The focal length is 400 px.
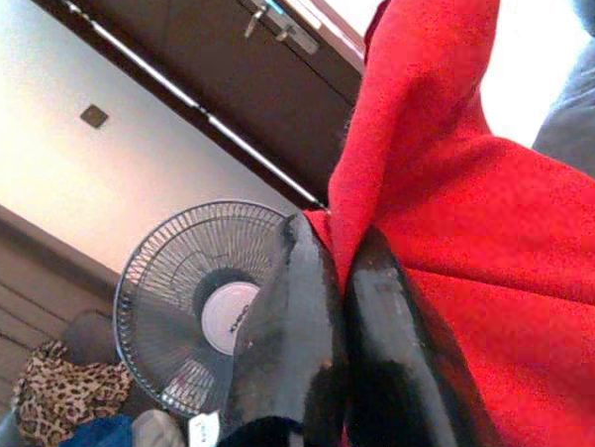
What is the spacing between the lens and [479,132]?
10.7 cm

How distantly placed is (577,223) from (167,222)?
539 millimetres

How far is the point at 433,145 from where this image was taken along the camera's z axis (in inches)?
3.93

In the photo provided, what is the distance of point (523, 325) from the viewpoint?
0.091 meters

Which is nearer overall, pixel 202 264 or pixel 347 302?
pixel 347 302

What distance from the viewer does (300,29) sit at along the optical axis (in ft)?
2.942

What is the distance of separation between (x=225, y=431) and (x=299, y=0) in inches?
37.86

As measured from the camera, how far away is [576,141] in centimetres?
53.5

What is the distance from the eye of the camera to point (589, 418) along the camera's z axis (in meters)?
0.084

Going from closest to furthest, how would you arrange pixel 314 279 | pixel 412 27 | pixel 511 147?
pixel 314 279 < pixel 412 27 < pixel 511 147

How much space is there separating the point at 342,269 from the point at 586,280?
6.7 centimetres

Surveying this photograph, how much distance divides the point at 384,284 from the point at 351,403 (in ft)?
0.061

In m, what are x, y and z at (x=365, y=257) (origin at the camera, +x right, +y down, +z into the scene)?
(0.012, 0.006, 0.069)

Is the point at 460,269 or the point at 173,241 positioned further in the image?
the point at 173,241

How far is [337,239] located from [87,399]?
1354 millimetres

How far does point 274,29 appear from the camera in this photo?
92.7cm

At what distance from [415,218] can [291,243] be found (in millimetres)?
48

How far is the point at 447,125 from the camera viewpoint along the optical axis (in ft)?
0.324

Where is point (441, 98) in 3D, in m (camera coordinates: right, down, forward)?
(0.033, -0.028, 0.090)

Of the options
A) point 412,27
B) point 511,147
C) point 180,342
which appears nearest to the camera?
point 412,27

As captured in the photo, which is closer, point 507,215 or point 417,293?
point 417,293

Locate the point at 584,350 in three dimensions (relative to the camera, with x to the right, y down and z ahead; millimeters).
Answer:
(62, 27, 87)

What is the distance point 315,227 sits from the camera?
74mm
